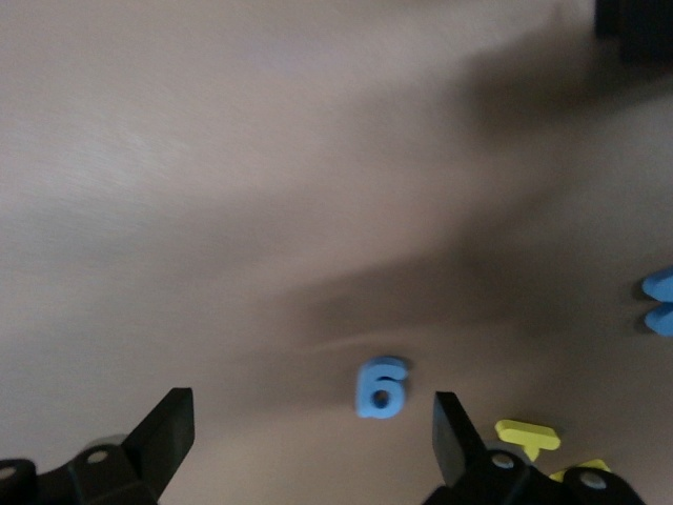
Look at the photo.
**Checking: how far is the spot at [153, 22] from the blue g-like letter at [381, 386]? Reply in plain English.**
roughly 20 cm

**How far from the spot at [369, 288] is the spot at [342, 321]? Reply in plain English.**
Just about 2 cm.

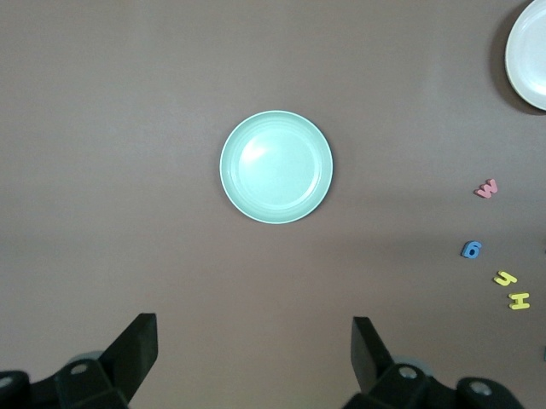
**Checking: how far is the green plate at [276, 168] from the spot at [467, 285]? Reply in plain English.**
roughly 42 cm

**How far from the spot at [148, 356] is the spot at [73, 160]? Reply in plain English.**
Just about 60 cm.

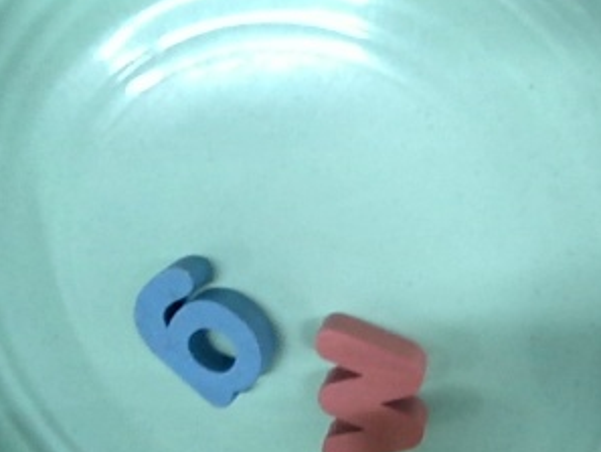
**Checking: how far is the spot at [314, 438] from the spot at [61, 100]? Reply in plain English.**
roughly 10 cm

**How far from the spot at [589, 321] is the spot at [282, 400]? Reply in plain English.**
Just about 7 cm.

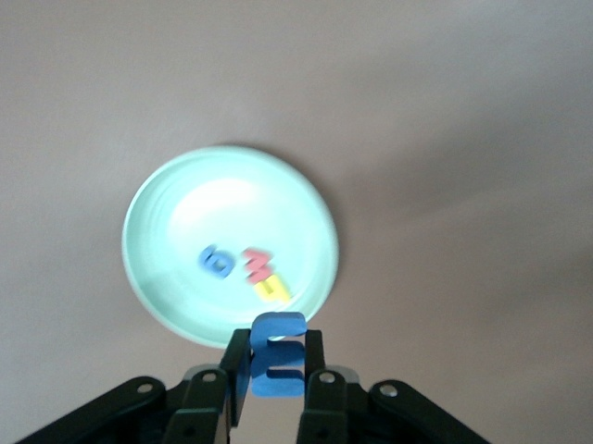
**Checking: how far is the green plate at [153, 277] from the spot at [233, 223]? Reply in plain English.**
roughly 10 cm

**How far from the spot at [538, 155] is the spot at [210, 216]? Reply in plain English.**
Just about 31 cm.

